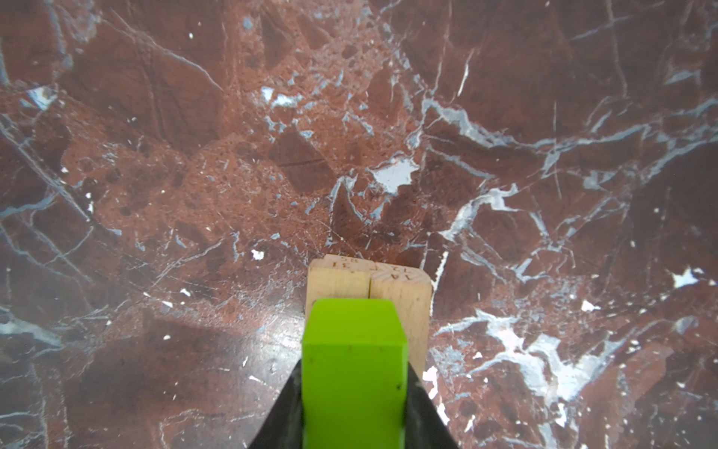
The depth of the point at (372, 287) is 10 cm.
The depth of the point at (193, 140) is 12 cm.
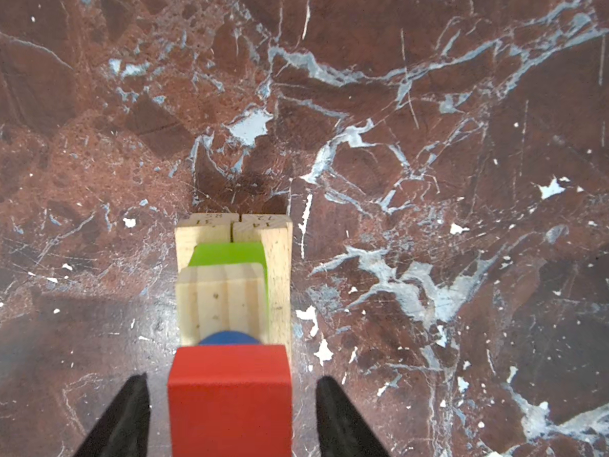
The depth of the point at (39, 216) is 16 cm.
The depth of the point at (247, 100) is 16 cm.
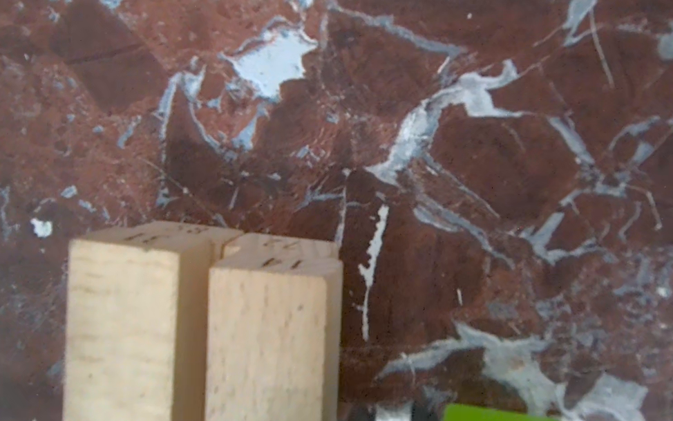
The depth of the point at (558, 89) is 11 cm.
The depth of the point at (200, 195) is 13 cm.
